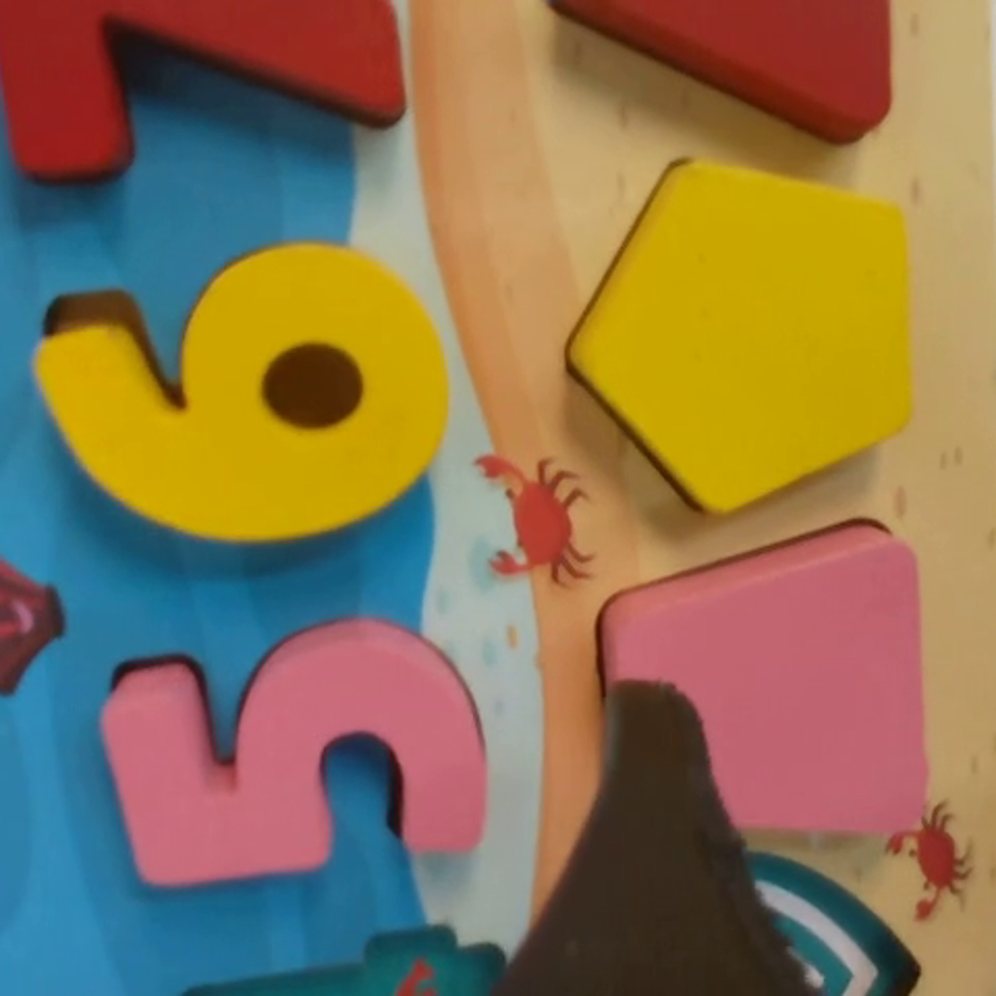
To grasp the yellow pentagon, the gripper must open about 3 cm.
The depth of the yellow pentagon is 13 cm.
